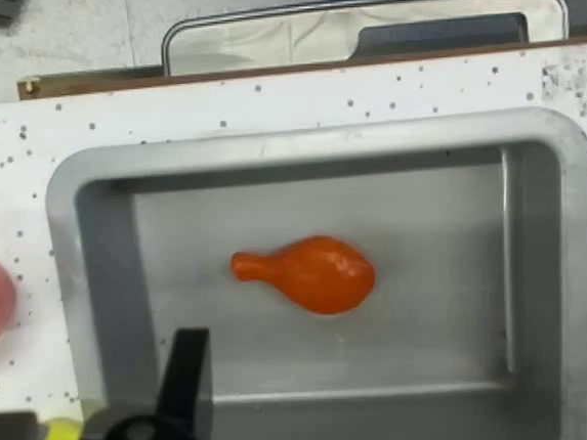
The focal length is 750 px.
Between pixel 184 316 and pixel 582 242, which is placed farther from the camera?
pixel 184 316

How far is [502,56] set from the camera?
1.065 feet

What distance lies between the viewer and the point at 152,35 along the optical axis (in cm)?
89.1

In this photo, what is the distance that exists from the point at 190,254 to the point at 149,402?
0.090 metres

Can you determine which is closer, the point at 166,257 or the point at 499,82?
the point at 499,82

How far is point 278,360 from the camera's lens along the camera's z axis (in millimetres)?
440

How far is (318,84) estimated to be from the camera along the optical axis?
338mm

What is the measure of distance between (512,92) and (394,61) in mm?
52

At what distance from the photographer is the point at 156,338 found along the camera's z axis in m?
0.442

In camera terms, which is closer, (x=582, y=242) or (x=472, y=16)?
(x=582, y=242)

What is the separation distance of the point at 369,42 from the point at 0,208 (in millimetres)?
221

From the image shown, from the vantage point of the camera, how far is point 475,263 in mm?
417

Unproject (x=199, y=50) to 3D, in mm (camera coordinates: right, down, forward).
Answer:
(-55, -99, 446)

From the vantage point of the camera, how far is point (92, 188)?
37.8 cm

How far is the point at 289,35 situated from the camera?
44.3 cm

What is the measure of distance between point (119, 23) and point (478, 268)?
0.620m

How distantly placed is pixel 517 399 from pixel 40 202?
0.881 ft

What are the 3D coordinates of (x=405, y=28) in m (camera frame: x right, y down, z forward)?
(0.064, -0.110, 0.441)

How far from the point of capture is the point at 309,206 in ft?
1.381

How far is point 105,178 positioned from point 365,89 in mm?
130

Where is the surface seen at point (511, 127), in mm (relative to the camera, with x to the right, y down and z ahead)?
(94, -40, 328)
